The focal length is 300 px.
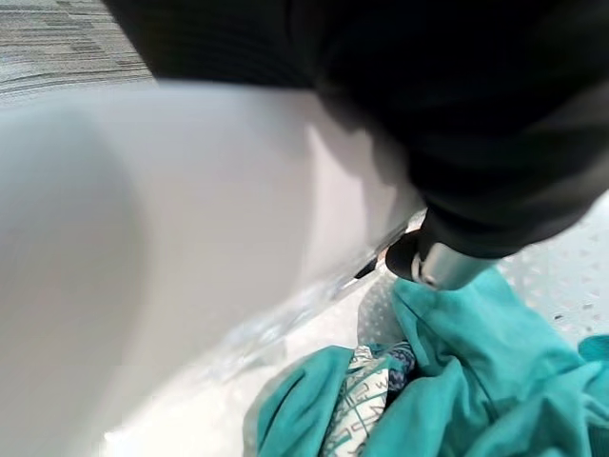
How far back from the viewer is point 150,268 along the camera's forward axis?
0.050 metres

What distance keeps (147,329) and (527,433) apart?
0.179 m

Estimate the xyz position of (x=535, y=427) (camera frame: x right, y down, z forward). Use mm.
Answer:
(110, 89, 146)

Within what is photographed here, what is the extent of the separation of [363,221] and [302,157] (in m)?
0.020

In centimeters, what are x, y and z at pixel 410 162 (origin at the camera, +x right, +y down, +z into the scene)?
(2.3, -2.0, 7.0)

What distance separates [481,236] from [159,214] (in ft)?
0.220

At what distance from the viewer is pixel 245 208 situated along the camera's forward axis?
0.057 m

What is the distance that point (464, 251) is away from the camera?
0.078 meters

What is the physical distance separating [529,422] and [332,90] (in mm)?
179

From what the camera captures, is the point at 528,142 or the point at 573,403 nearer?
the point at 528,142

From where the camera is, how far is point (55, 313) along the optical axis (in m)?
0.044

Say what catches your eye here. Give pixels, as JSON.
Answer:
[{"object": "teal cloth", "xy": [475, 381]}]

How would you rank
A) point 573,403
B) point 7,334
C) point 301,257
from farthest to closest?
point 573,403 → point 301,257 → point 7,334

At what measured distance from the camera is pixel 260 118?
0.196 feet

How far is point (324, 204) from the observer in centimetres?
6.5

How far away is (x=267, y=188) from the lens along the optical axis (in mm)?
61

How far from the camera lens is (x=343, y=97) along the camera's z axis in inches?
2.38

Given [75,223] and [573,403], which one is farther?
[573,403]
